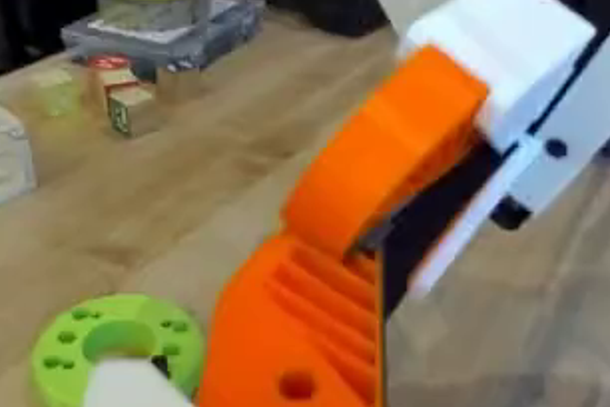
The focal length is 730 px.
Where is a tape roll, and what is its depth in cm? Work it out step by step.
Pixel: (150, 0)
Opposite edges: (98, 1), (202, 1)
Size in the image = 202 - 98 = 104 px
True size ≈ 10.2 cm
Depth = focal length · true size / size in the image = 730 · 10.2 / 104 = 71.6 cm
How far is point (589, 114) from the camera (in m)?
0.215
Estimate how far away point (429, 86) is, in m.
0.173
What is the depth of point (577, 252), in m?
0.500
